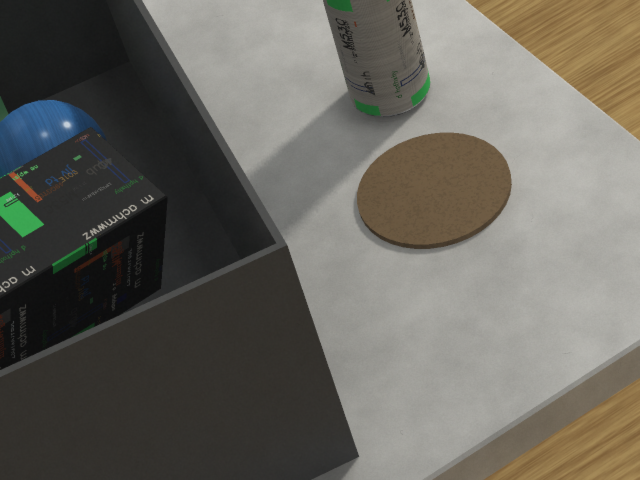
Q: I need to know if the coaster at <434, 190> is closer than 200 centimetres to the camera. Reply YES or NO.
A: YES
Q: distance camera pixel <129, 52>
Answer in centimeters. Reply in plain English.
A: That's 124.1 centimetres.
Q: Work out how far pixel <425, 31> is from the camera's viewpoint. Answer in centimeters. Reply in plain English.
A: Estimated at 123.0 centimetres.
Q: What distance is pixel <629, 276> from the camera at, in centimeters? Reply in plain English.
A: That's 104.4 centimetres.
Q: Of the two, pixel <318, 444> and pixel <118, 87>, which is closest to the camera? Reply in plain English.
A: Pixel <318, 444> is closer to the camera.
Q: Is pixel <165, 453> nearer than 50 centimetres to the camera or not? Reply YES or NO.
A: NO
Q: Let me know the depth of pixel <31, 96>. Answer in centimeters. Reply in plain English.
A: Close to 126.0 centimetres.
